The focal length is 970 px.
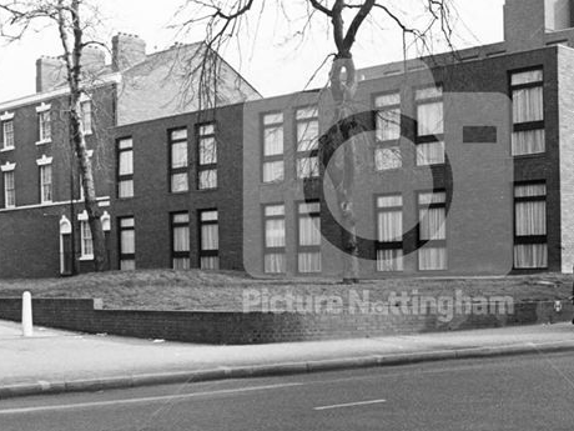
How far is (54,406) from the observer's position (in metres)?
12.6

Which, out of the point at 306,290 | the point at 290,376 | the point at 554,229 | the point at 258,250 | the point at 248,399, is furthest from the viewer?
the point at 258,250

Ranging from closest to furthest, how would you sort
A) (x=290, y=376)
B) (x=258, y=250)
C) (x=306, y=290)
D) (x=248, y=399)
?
(x=248, y=399), (x=290, y=376), (x=306, y=290), (x=258, y=250)

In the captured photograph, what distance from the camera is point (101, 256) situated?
107 feet

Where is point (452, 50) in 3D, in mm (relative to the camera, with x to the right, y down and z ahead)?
(4355, -4347, 25317)

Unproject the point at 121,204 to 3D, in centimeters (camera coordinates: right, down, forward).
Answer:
(-751, -53, 4544)

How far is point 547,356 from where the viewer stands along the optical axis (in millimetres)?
16520

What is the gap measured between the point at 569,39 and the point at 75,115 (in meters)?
35.5

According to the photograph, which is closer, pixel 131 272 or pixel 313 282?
pixel 313 282

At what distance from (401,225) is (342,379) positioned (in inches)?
758

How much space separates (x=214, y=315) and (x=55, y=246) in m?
32.0

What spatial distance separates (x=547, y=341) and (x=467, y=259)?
511 inches

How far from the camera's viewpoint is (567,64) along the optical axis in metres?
30.3

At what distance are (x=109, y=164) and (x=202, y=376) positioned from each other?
3212 centimetres

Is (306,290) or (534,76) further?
(534,76)

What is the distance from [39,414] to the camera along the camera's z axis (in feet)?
38.6

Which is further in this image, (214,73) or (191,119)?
(191,119)

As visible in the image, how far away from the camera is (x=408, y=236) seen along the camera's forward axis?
32975mm

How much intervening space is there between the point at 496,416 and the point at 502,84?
22950 millimetres

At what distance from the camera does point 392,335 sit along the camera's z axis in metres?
20.3

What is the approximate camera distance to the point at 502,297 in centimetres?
2241

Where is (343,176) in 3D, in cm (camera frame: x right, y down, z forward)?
(155, -105, 2648)

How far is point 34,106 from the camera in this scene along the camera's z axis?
51.9 meters
